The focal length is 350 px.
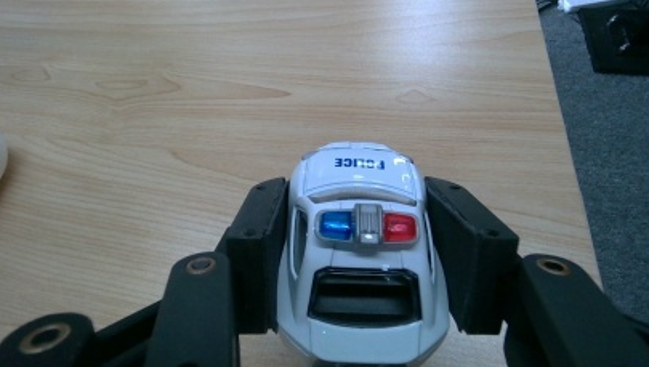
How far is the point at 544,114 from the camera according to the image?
187 millimetres

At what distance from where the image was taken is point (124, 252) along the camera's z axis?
0.16 m

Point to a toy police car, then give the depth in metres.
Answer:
(362, 258), 0.077 metres

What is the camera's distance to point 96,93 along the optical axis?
226 millimetres

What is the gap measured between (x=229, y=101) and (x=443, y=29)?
0.485 feet

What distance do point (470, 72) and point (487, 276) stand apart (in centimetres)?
17.0

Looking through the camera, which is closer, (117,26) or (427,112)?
(427,112)

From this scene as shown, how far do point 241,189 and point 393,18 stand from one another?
0.16 m

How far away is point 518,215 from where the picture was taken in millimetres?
158

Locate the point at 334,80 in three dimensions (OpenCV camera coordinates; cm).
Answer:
(0.6, -6.3, 21.4)

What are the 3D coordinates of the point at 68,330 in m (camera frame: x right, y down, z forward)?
(-0.040, 0.023, 0.053)

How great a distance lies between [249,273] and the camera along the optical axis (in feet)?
0.23

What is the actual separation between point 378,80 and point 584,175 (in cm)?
91.8

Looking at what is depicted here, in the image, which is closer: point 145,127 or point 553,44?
point 145,127

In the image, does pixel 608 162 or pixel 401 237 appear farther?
pixel 608 162

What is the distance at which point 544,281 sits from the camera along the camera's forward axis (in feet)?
0.20

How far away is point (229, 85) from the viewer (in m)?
0.22

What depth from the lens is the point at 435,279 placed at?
0.08 meters
